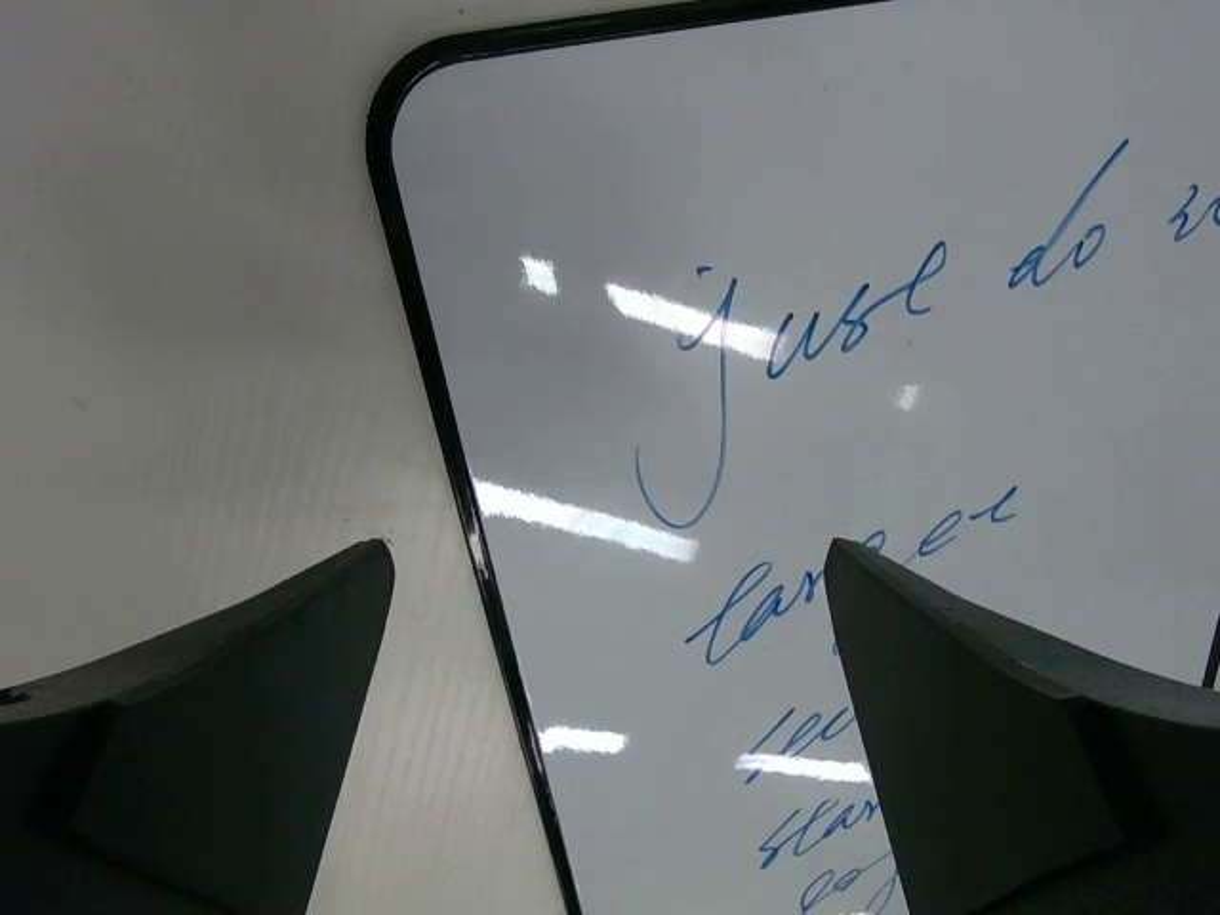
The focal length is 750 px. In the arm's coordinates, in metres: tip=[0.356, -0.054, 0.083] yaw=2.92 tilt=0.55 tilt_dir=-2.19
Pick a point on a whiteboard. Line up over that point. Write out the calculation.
Whiteboard: at (765, 286)
Where the gripper would land: (552, 437)
Gap right in the image ≈ 0.062 m
Gap up in the image ≈ 0.041 m
Image right, in the arm's axes = (cos(yaw), sin(yaw)) = (cos(2.92), sin(2.92)) = (-0.976, 0.220)
Image up, in the arm's axes = (-sin(yaw), cos(yaw)) = (-0.220, -0.976)
Move = gap right × image right + gap up × image up = 0.062 × (-0.976, 0.220) + 0.041 × (-0.220, -0.976) = (-0.070, -0.026) m
Goal = tip + move = (0.356, -0.054) + (-0.070, -0.026) = (0.286, -0.080) m
Length of the move = √((-0.070)² + (-0.026)²) = 0.075 m
Lined up before moving (within 0.02 m)? 0.075 ≥ 0.02, so no
